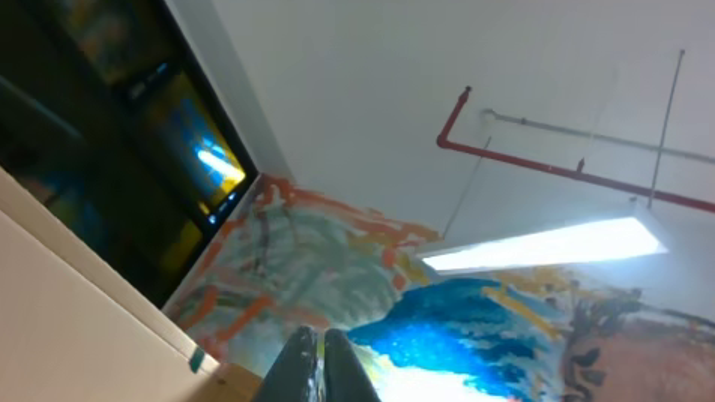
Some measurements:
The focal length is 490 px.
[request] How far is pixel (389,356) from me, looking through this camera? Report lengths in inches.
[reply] I'd say 97.6 in.
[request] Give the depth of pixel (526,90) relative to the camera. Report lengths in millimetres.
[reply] Depth: 2082 mm.
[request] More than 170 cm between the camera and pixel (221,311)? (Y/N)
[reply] Y
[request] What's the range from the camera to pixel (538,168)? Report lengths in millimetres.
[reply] Estimated at 2008 mm.
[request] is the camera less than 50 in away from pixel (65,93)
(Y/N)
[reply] N
